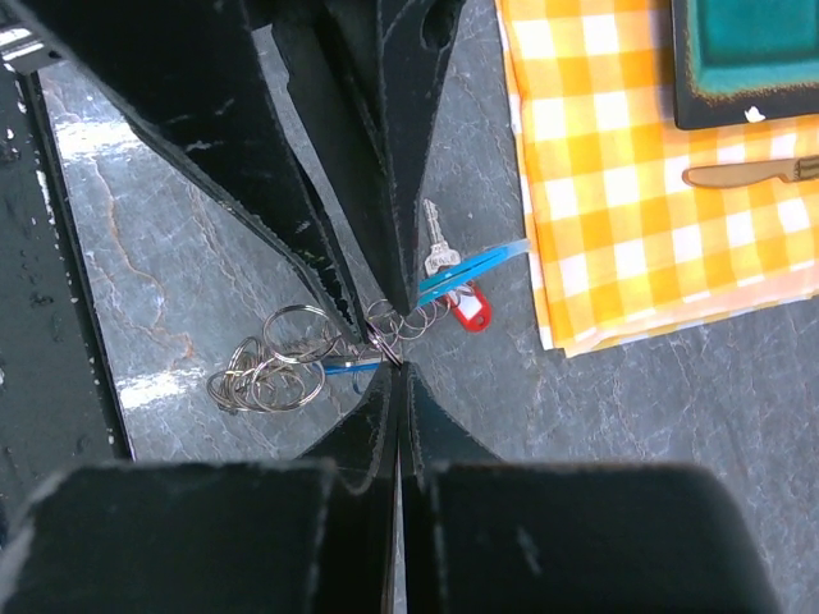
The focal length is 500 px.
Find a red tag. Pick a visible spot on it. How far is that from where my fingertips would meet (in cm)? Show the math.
Where the fingertips would meet: at (400, 378), depth ≈ 14.9 cm
Red tag: at (470, 306), depth ≈ 31.1 cm
Forward = object depth - fingertip depth = 31.1 - 14.9 = 16.2 cm
Right of the fingertips ≈ 4.1 cm
Down from the fingertips ≈ -2.2 cm
Distance = sqrt(forward^2 + right^2 + down^2) = sqrt(16.2^2 + 4.1^2 + (-2.2)^2) = 16.9 cm
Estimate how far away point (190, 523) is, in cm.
3.2
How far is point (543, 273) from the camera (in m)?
0.324
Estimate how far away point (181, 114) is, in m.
0.063
